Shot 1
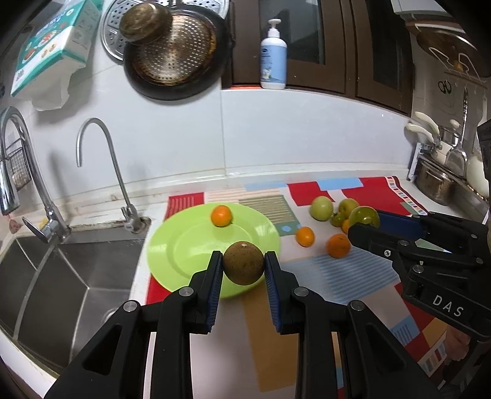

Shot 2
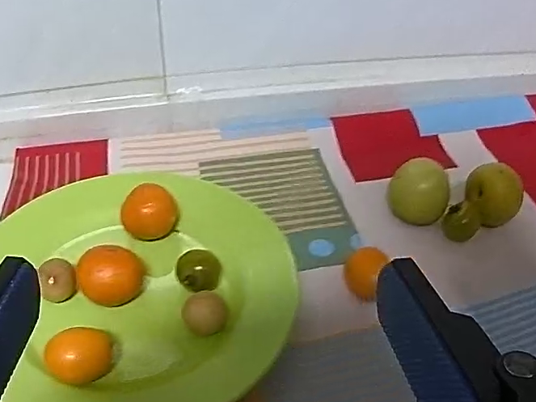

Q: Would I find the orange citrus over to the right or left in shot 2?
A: Left.
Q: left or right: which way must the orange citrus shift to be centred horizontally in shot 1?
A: Left.
